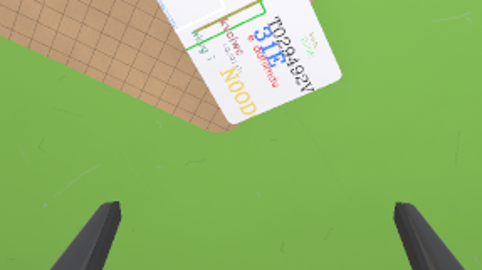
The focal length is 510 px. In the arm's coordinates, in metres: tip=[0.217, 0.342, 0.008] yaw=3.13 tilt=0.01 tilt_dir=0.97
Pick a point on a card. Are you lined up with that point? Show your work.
Card: at (237, 4)
Where the gripper would land: (259, 59)
Offset right in the picture ≈ -0.008 m
Offset up in the picture ≈ 0.024 m
Picture right, in the arm's axes = (cos(yaw), sin(yaw)) = (cos(3.13), sin(3.13)) = (-1.000, 0.012)
Picture up, in the arm's axes = (-sin(yaw), cos(yaw)) = (-0.012, -1.000)
Move = offset right · picture right + offset up · picture up = -0.008 · (-1.000, 0.012) + 0.024 · (-0.012, -1.000) = (0.008, -0.024) m
Target = tip + move = (0.217, 0.342) + (0.008, -0.024) = (0.225, 0.318) m
Distance to move = √(0.008² + (-0.024)²) = 0.025 m
Lined up (within 0.02 m)? 0.025 ≥ 0.02, so no
